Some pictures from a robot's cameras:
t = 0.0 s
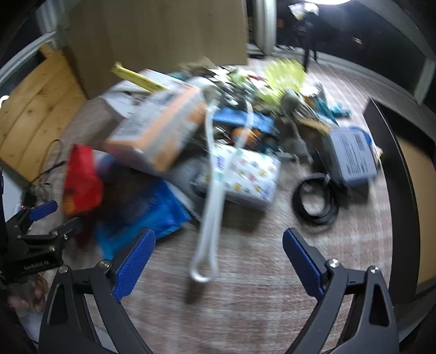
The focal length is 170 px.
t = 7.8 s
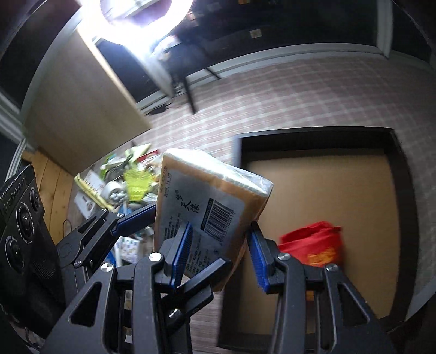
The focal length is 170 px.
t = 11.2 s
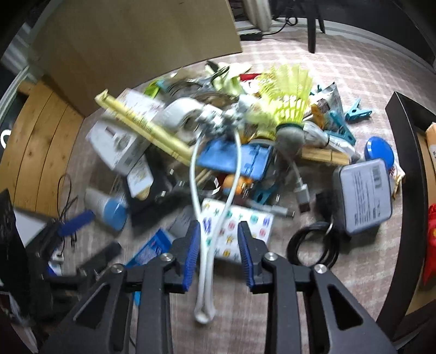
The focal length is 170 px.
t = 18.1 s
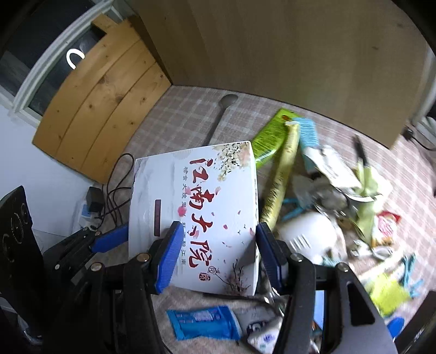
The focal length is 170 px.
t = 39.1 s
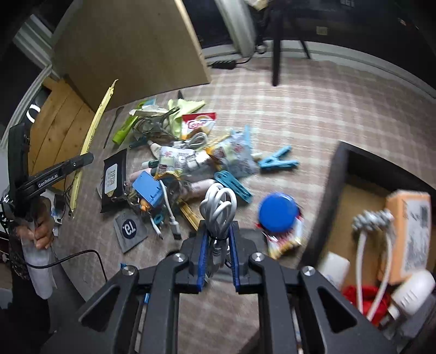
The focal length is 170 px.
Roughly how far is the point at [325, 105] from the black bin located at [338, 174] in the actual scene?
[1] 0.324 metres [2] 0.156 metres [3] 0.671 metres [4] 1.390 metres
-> [2]
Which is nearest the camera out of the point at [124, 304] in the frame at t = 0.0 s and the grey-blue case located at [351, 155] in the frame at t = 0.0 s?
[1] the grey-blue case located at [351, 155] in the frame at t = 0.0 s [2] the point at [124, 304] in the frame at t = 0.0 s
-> [2]
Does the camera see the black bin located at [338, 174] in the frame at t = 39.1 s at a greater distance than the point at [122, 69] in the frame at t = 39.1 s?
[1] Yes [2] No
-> [2]
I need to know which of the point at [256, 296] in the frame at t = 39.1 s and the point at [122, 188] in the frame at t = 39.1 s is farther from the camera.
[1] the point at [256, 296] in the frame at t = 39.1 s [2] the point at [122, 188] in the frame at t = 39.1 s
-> [2]
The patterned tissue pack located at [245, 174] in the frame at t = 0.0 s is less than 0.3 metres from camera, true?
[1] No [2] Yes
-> [2]
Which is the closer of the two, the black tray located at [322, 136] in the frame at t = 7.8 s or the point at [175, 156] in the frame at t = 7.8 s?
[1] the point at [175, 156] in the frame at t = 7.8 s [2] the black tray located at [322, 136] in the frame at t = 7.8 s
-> [1]
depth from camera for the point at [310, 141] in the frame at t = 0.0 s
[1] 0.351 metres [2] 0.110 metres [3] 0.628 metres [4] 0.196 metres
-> [4]
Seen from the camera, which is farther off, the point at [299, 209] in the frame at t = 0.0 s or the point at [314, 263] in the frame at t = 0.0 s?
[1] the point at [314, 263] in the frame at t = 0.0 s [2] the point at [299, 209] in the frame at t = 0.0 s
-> [2]
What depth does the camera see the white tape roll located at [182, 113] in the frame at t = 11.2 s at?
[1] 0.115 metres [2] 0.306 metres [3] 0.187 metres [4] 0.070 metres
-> [3]
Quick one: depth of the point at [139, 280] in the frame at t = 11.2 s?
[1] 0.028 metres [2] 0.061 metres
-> [2]
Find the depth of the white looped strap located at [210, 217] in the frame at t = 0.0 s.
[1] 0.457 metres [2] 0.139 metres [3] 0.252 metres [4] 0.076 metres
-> [2]
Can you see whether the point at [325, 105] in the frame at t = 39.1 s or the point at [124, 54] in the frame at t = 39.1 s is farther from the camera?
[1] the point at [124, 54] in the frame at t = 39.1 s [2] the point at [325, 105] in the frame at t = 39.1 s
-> [1]
